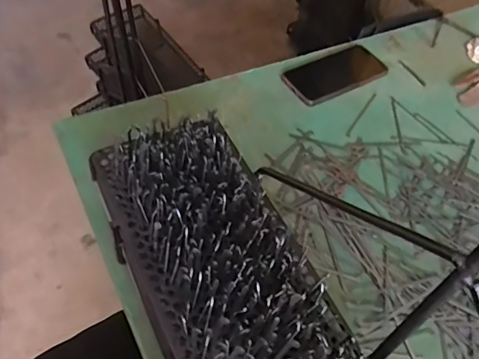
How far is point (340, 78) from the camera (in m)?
0.719
